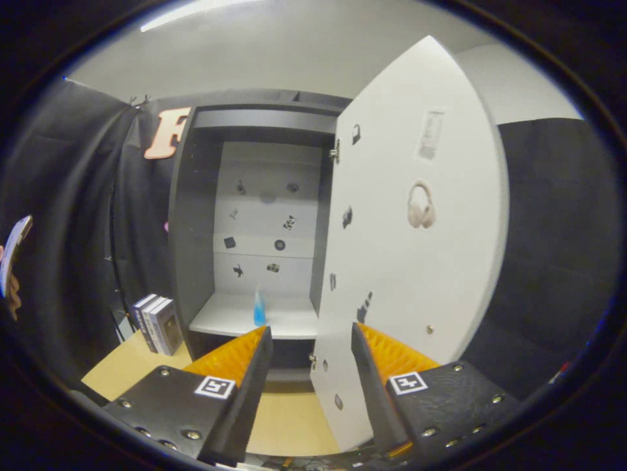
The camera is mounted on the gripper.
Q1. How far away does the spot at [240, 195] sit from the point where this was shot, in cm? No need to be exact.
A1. Roughly 69cm

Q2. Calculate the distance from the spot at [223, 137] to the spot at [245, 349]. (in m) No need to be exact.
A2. Roughly 0.65m

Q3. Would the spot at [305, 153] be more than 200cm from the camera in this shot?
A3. Nope

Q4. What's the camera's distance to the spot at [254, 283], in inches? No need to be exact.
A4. Roughly 28in

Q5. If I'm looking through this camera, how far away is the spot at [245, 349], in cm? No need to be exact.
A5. Roughly 10cm

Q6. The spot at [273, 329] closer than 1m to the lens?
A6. Yep

